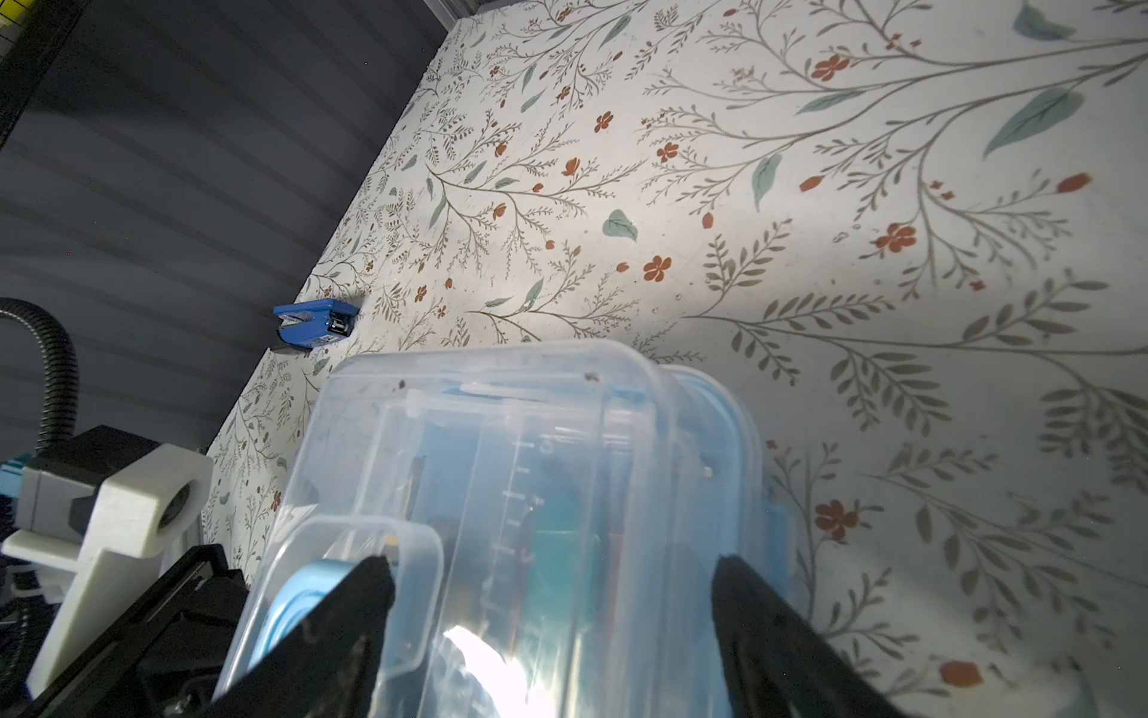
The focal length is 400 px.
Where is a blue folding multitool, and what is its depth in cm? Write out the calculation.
Position in the image: (318, 324)
Endpoints: (314, 300), (321, 345)
Size in the image = √((321 - 314)² + (345 - 300)²) = 46 px
Actual size ≈ 4.8 cm
Depth = focal length × actual size / size in the image = 400 × 4.8 / 46 = 41.7 cm
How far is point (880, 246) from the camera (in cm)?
17.5
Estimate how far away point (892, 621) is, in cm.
13.5
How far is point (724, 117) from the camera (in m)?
0.25
